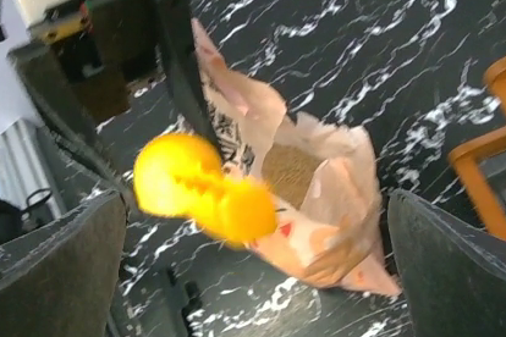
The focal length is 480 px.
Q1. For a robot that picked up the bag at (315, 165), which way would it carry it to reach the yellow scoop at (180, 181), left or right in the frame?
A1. left

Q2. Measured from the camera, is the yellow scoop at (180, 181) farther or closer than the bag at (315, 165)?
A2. closer

